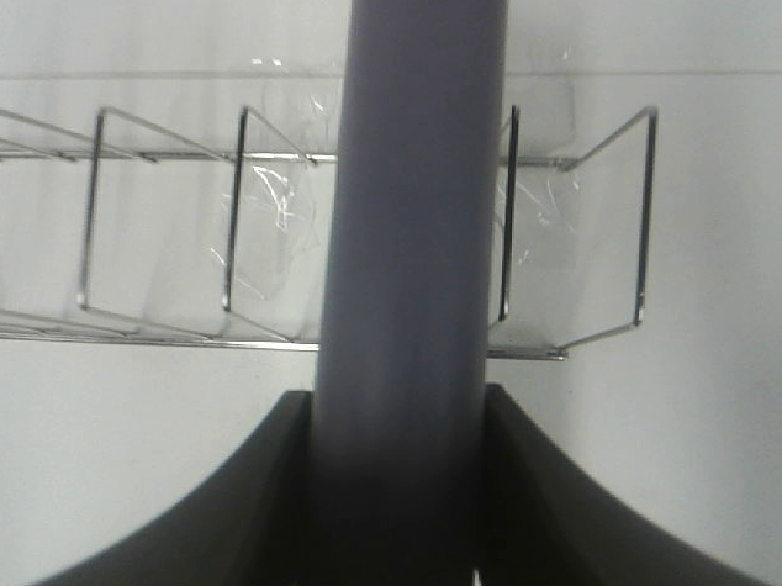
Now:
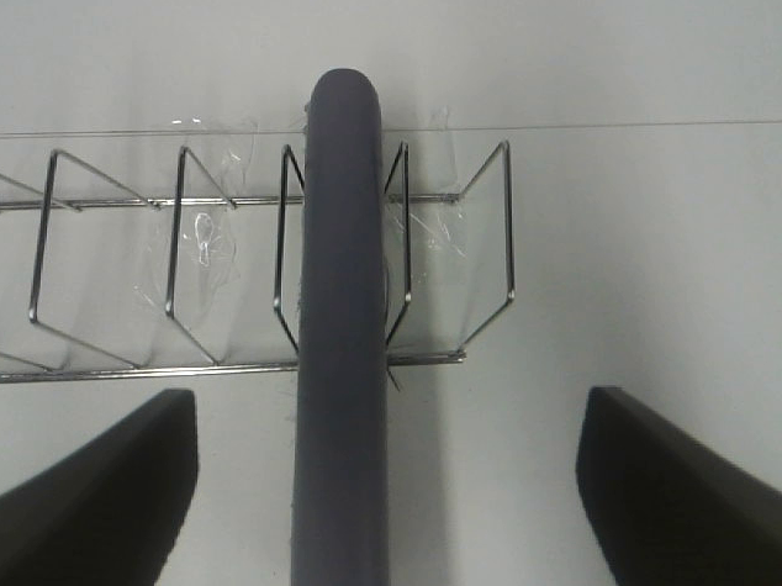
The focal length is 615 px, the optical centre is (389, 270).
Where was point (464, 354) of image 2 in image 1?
[566, 353]
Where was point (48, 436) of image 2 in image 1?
[124, 398]
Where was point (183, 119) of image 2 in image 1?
[263, 58]
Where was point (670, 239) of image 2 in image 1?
out of view
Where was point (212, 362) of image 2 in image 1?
[286, 339]
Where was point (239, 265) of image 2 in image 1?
[318, 232]
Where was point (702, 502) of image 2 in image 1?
on the gripper
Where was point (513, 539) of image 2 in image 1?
hidden
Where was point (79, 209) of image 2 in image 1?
[153, 159]
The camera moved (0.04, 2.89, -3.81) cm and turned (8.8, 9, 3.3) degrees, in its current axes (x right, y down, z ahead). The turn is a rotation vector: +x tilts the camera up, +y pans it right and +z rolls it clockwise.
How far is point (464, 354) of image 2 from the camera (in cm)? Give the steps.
In image 1: (566, 353)
Lens distortion: small
Without the rotation = (566, 353) rotated by (-8.8, -9, -3.3) degrees = (476, 440)
Disparity in y = 440 − 354 = 86 px
Pixels from centre = 440 − 270 = 170 px
Depth = (focal length × move down − pixels from centre × move ahead) / disparity = (615 × 2.89 − 170 × (-3.81)) / 86 = (1777.35 − (-647.7)) / 86 = 2425.05 / 86 = 28.2 cm
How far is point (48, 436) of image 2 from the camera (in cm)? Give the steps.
In image 1: (124, 398)
Lens distortion: small
Without the rotation = (124, 398) rotated by (-8.8, -9, -3.3) degrees = (-5, 538)
Disparity in y = 538 − 436 = 102 px
Pixels from centre = 538 − 270 = 268 px
Depth = (focal length × move down − pixels from centre × move ahead) / disparity = (615 × 2.89 − 268 × (-3.81)) / 102 = (1777.35 − (-1021.08)) / 102 = 2798.43 / 102 = 27.4 cm
